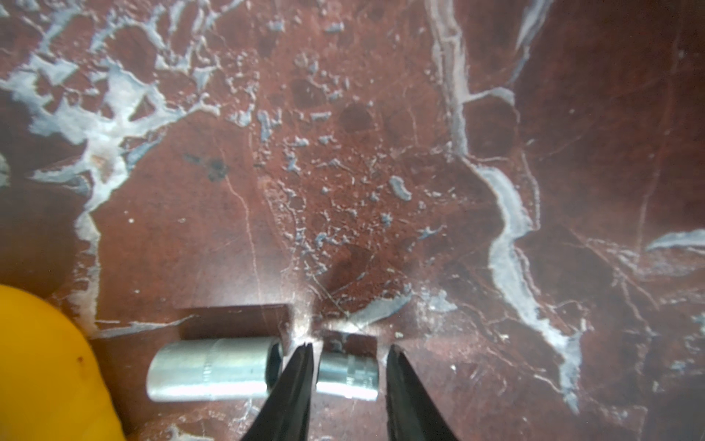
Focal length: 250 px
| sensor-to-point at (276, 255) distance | 99 mm |
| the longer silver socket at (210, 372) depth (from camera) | 92 mm |
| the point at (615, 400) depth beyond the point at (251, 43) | 26 mm |
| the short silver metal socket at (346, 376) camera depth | 93 mm |
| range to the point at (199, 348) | 97 mm |
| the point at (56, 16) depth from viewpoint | 82 mm |
